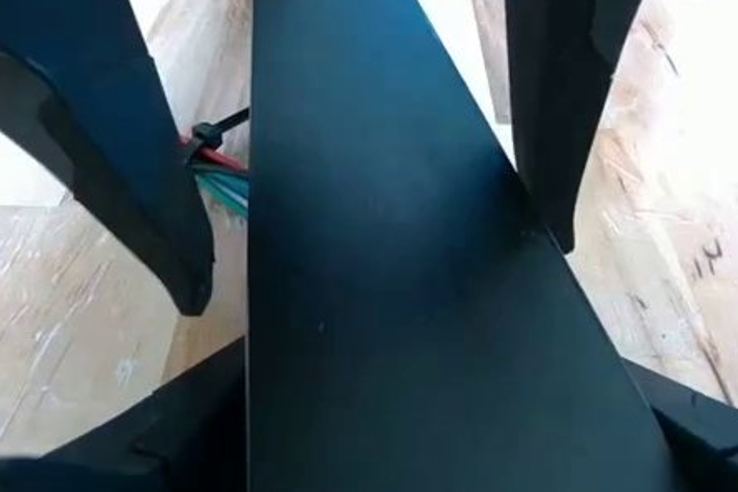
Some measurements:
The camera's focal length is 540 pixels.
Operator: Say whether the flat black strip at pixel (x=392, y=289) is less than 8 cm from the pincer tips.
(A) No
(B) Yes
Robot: (B)
